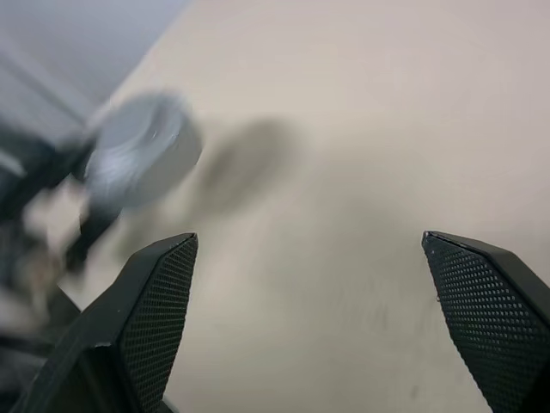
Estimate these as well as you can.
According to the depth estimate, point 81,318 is 6.1 centimeters from the camera.
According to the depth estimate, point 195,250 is 10.4 centimeters from the camera.
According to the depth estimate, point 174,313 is 8.1 centimeters from the camera.
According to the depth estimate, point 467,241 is 8.7 centimeters from the camera.
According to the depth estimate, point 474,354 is 7.7 centimeters from the camera.
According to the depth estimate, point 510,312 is 6.5 centimeters from the camera.
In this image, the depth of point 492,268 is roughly 7.2 centimeters.
